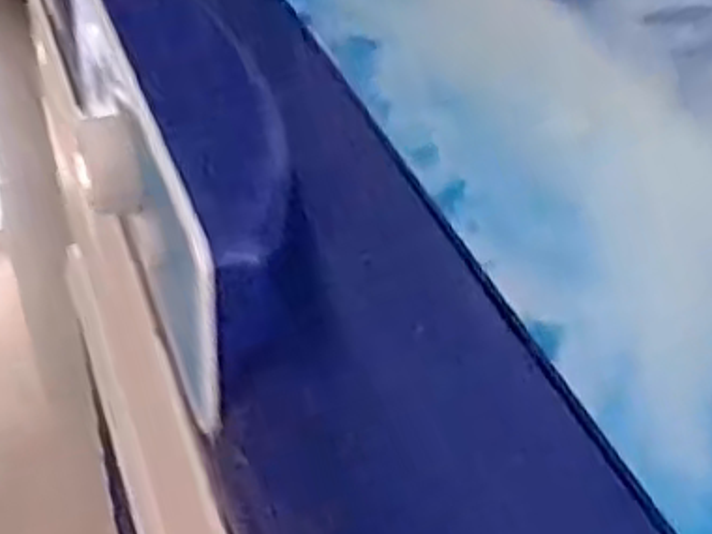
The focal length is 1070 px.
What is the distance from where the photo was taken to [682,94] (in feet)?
1.417

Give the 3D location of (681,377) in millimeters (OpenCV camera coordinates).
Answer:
(95, 32, 310)

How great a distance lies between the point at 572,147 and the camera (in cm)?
40.4

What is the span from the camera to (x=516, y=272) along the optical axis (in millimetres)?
344

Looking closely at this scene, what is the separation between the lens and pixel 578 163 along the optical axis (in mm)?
395

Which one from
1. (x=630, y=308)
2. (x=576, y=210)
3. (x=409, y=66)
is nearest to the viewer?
(x=630, y=308)

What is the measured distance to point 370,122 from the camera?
40.9 centimetres

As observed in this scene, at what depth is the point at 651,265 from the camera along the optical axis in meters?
0.352

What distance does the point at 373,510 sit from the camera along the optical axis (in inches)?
11.62

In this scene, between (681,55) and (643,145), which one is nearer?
(643,145)

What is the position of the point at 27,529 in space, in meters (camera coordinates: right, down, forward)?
(-0.542, 0.433, 1.791)

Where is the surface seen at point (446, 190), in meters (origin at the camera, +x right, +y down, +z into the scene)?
(0.032, -0.027, 0.378)

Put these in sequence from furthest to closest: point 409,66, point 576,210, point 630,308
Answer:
1. point 409,66
2. point 576,210
3. point 630,308

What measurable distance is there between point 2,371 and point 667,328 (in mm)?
2047

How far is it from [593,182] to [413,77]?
0.094 m

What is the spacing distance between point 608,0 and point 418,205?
0.613ft

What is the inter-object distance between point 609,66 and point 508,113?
0.061m

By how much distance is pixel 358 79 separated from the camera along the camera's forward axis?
17.18 inches

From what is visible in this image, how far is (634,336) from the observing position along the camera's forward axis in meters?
0.324

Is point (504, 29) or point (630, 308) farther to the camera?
point (504, 29)

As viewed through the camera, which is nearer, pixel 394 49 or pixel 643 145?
pixel 643 145

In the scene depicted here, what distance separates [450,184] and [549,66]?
101mm

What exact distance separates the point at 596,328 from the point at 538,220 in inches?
2.21
